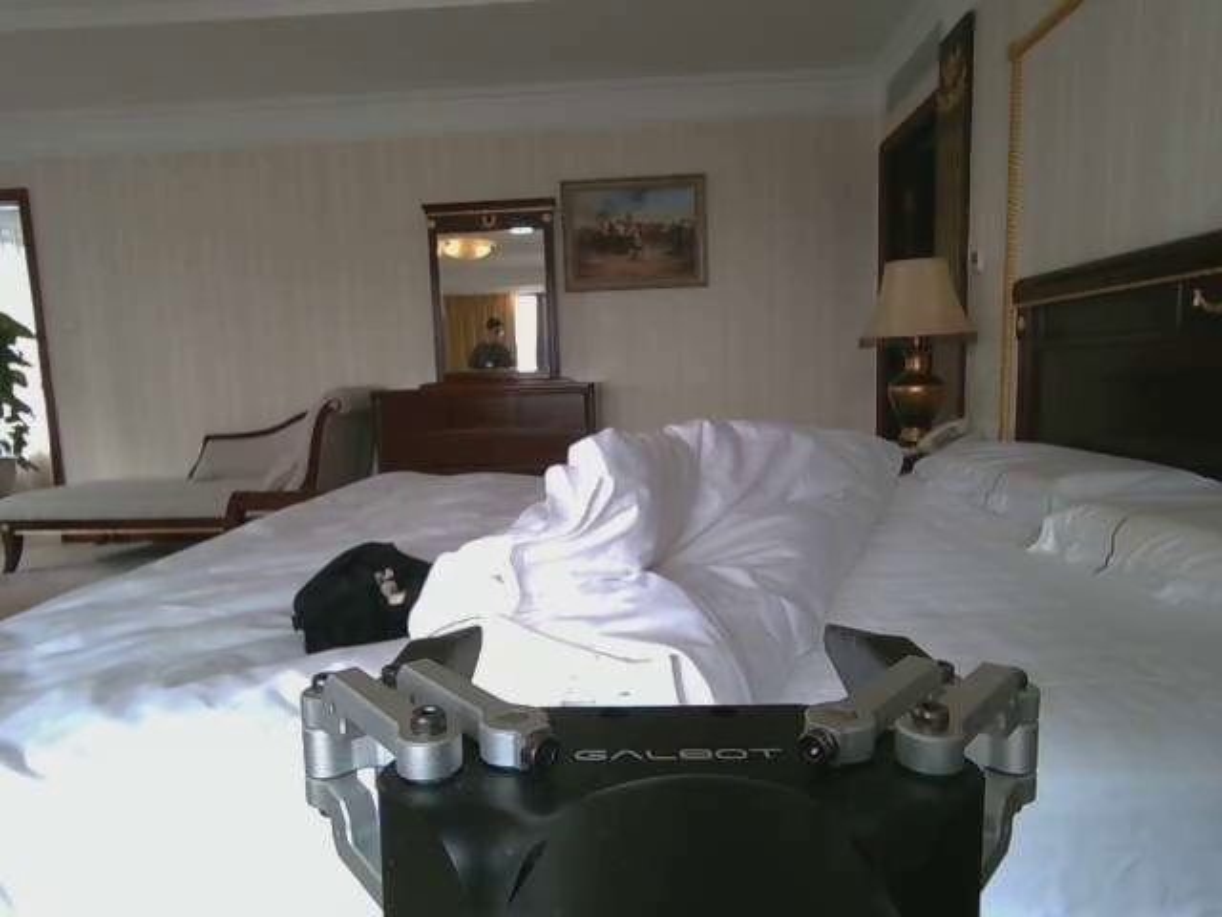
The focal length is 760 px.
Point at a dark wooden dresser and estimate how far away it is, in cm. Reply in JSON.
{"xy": [516, 425], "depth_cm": 384.8}
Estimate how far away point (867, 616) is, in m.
1.094
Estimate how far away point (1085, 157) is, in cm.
213.6
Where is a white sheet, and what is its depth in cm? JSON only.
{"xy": [1117, 839], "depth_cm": 70.3}
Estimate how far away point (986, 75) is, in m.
2.753
